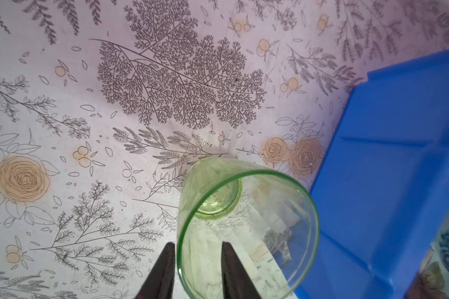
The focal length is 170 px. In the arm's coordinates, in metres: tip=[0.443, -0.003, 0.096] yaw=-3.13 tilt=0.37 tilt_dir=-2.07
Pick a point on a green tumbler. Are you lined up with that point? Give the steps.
Green tumbler: pixel (244, 205)
Where the gripper would land: (182, 195)
Error right in the picture ≈ 0.069 m
Error up in the picture ≈ -0.016 m
Picture right, in the arm's axes = (cos(yaw), sin(yaw)) = (cos(-3.13), sin(-3.13)) = (-1.000, -0.012)
Picture up, in the arm's axes = (-sin(yaw), cos(yaw)) = (0.012, -1.000)
Move = error right × picture right + error up × picture up = 0.069 × (-1.000, -0.012) + (-0.016) × (0.012, -1.000) = (-0.069, 0.015) m
New position = tip + move = (0.443, -0.003) + (-0.069, 0.015) = (0.374, 0.012) m
Length of the move = √((-0.069)² + 0.015²) = 0.071 m
Lined up (within 0.02 m)? 0.071 ≥ 0.02, so no
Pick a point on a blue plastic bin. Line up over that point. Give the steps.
Blue plastic bin: pixel (381, 188)
Where the gripper would land: (182, 195)
Error right in the picture ≈ 0.149 m
Error up in the picture ≈ 0.019 m
Picture right, in the arm's axes = (cos(yaw), sin(yaw)) = (cos(-3.13), sin(-3.13)) = (-1.000, -0.012)
Picture up, in the arm's axes = (-sin(yaw), cos(yaw)) = (0.012, -1.000)
Move = error right × picture right + error up × picture up = 0.149 × (-1.000, -0.012) + 0.019 × (0.012, -1.000) = (-0.149, -0.021) m
New position = tip + move = (0.443, -0.003) + (-0.149, -0.021) = (0.294, -0.024) m
Length of the move = √((-0.149)² + (-0.021)²) = 0.150 m
Lined up to begin with (within 0.02 m)? 0.150 ≥ 0.02, so no
